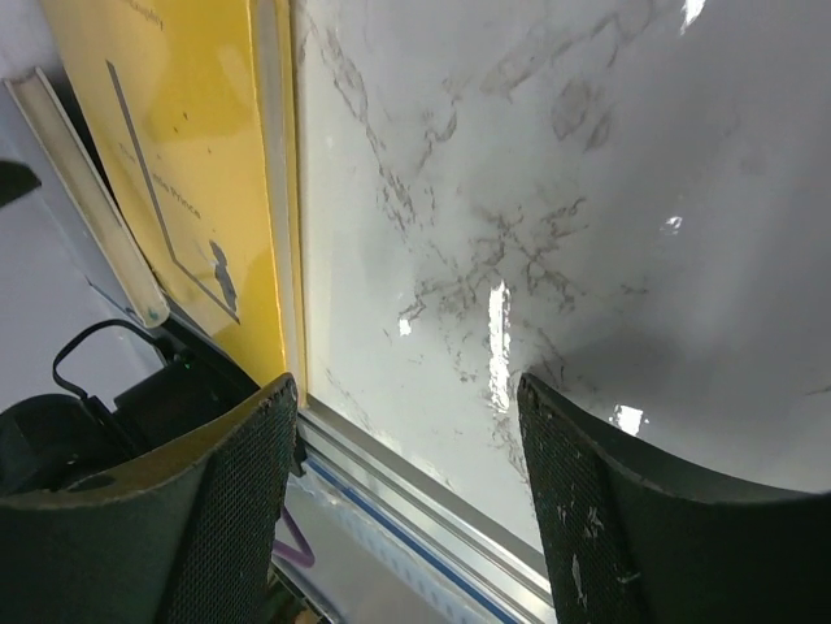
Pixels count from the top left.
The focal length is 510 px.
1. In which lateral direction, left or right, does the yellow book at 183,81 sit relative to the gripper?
left
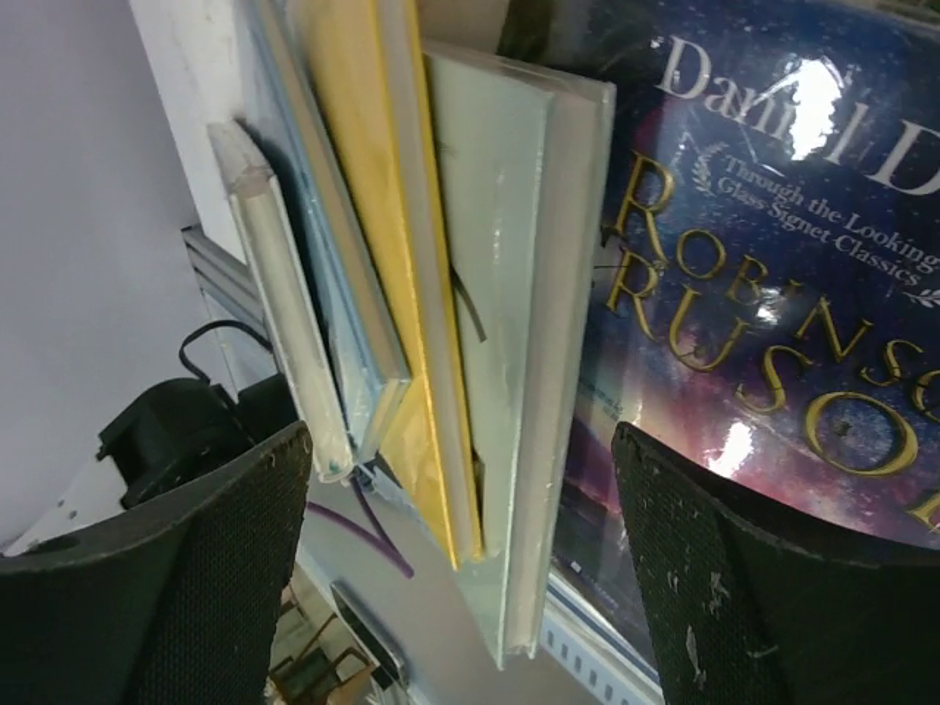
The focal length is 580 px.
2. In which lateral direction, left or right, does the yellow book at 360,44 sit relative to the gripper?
left
